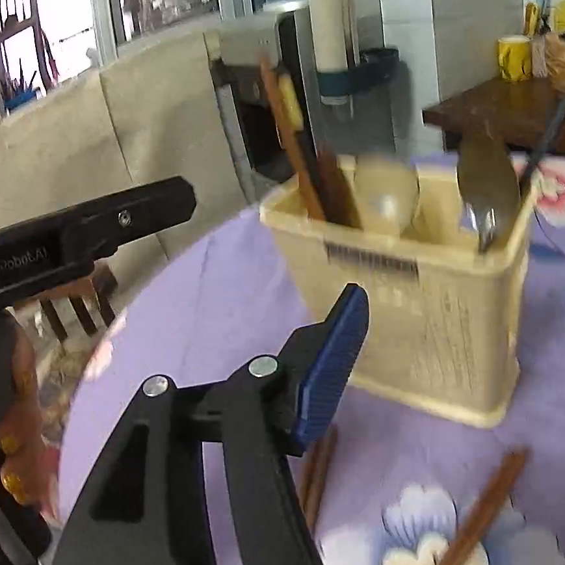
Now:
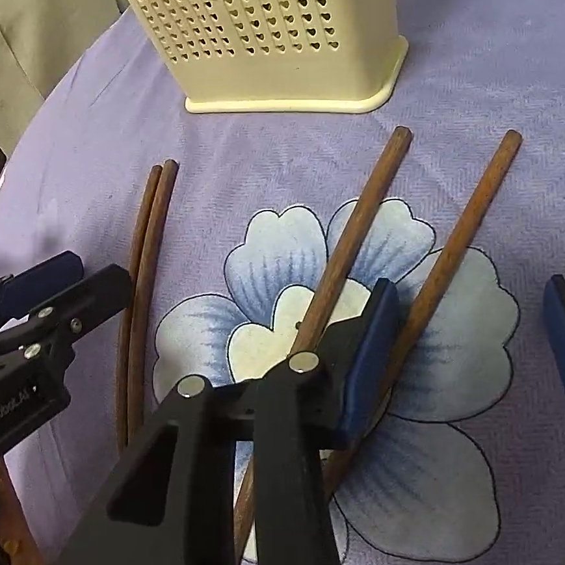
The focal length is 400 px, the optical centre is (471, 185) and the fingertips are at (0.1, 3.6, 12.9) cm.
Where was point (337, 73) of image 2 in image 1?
[473, 403]
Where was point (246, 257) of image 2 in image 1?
[399, 511]
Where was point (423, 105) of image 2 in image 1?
[531, 429]
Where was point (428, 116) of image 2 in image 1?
[532, 438]
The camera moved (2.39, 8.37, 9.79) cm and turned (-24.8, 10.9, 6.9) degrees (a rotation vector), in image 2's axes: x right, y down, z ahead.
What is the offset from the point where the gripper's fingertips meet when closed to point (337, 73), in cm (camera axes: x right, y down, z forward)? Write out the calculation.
Match in image 1: (473, 403)
Lens distortion: too large to triangulate
Depth by eye ≈ 16.5 cm
Right of the camera ≈ -6.0 cm
Down from the camera ≈ -5.0 cm
Offset = (right, down, depth) - fingertips = (-6.0, -5.0, 16.5) - (0.1, 3.6, 12.9) = (-6.1, -8.6, 3.6) cm
Is that point where the fingertips would close? no
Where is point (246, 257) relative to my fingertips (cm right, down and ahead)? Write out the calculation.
Match in image 1: (399, 511)
Lens distortion: too large to triangulate
Depth by eye ≈ 13.6 cm
Right of the camera ≈ -8.8 cm
Down from the camera ≈ 2.8 cm
Offset = (right, down, depth) - fingertips = (-8.8, 2.8, 13.6) - (0.1, 3.6, 12.9) = (-8.9, -0.8, 0.7) cm
Is that point where the fingertips would close? no
